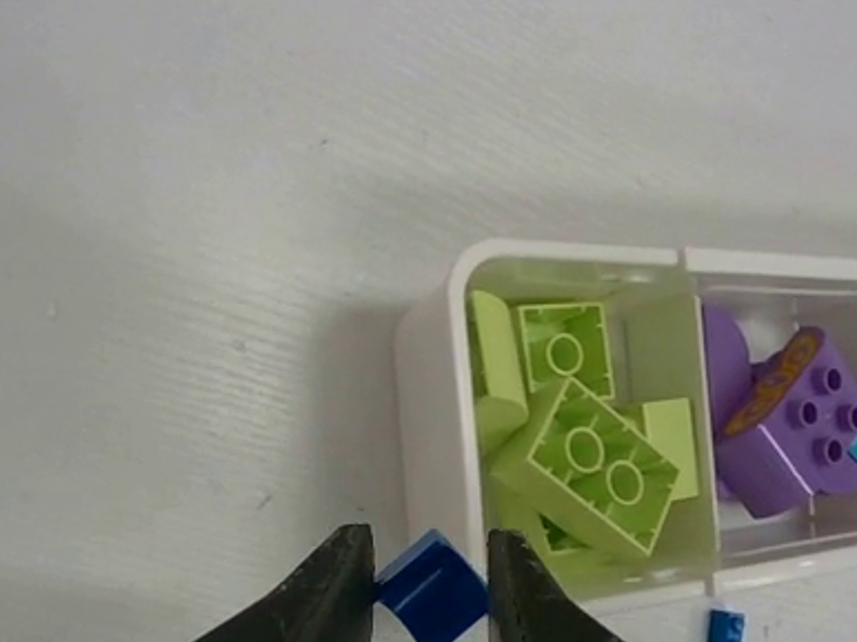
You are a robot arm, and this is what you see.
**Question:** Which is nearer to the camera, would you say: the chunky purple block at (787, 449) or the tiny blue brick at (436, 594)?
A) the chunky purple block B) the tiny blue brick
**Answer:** B) the tiny blue brick

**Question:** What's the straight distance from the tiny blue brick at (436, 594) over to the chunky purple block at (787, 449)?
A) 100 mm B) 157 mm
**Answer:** B) 157 mm

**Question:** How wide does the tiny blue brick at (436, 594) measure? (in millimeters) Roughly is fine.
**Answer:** 16 mm

